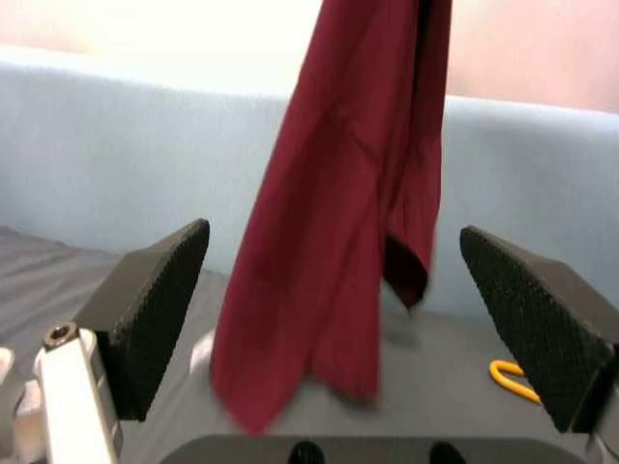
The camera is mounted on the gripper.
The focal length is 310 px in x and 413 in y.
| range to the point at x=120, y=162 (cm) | 54 |
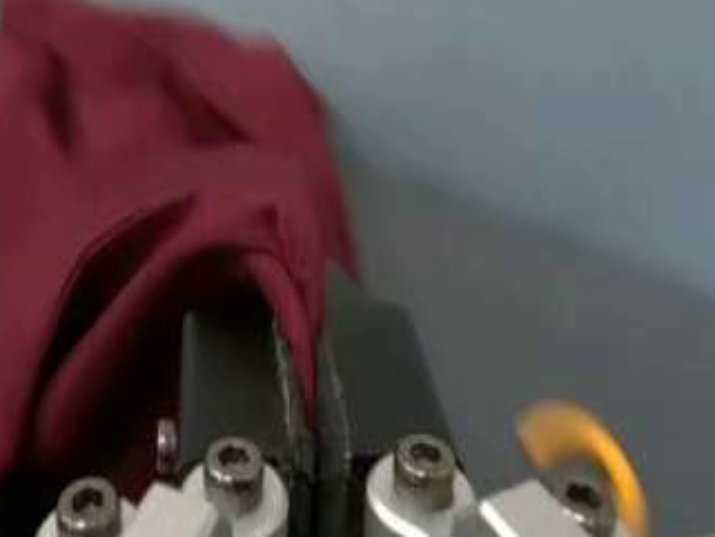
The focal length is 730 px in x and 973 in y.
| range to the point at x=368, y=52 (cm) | 54 |
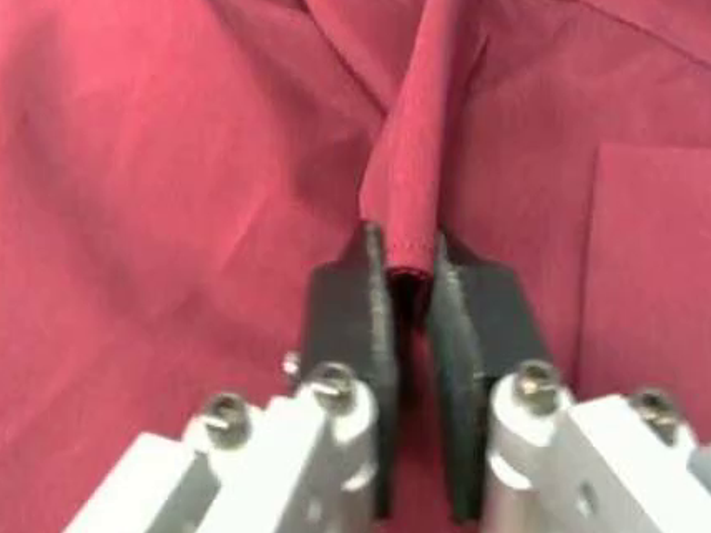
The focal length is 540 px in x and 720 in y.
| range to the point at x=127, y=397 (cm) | 15 |
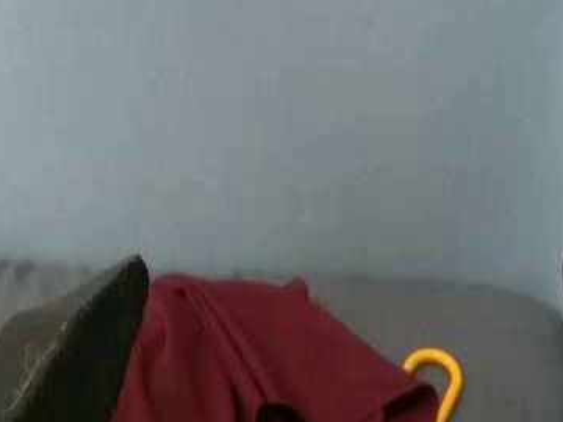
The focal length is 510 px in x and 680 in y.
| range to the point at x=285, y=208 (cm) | 71 |
